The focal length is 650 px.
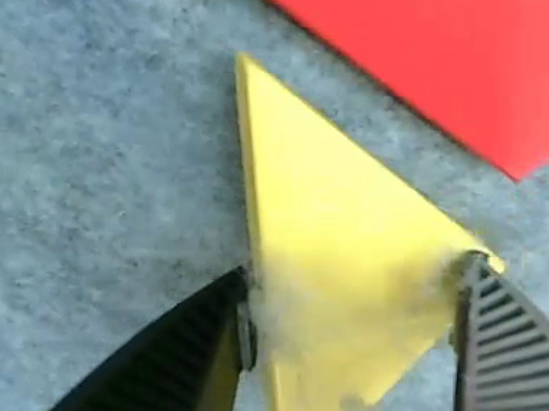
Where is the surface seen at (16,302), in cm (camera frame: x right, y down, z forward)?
(-6.0, 2.3, 15.4)

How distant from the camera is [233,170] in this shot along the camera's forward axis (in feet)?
0.39

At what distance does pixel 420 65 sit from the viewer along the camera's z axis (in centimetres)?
9.4

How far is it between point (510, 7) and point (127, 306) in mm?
102

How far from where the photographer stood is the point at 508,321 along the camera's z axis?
101mm

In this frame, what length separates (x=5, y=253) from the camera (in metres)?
0.14

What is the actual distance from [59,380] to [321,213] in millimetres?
101

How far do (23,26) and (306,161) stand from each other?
0.05 m

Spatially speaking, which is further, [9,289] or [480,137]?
[9,289]

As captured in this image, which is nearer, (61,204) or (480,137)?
(480,137)

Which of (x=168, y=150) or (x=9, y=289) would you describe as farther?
(x=9, y=289)

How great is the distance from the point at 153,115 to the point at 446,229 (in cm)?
5.5

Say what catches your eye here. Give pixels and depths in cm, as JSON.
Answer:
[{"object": "yellow triangle", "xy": [322, 226], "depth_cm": 10.9}]

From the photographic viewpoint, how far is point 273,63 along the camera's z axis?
10.2 centimetres

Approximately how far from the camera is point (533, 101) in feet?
0.31

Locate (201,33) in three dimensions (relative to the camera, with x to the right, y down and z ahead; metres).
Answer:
(-0.011, -0.027, 0.101)

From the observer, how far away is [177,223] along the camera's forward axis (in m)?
0.13

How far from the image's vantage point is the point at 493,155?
0.335 ft
